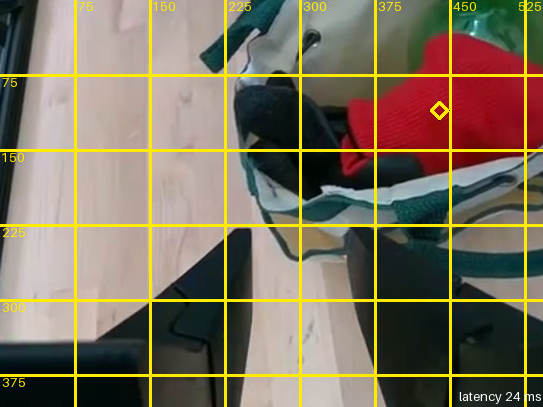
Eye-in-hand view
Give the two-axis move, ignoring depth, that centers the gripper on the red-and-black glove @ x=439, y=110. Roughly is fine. Right by 7 cm; up by 1 cm.
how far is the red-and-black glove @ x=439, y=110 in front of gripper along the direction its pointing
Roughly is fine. 10 cm.
